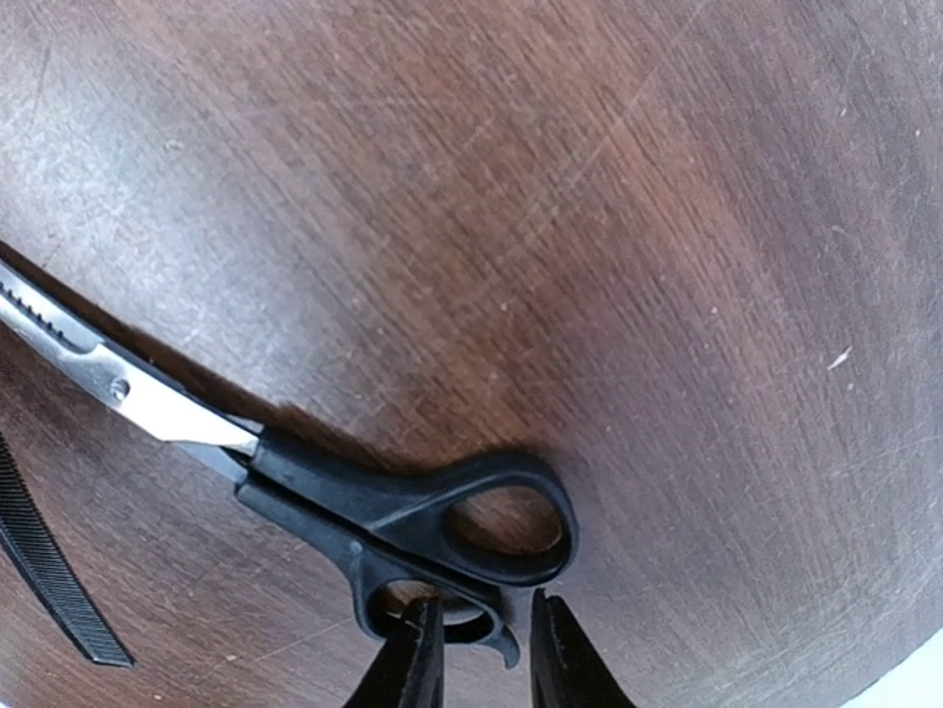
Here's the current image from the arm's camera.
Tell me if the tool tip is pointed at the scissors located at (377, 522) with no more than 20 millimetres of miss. no
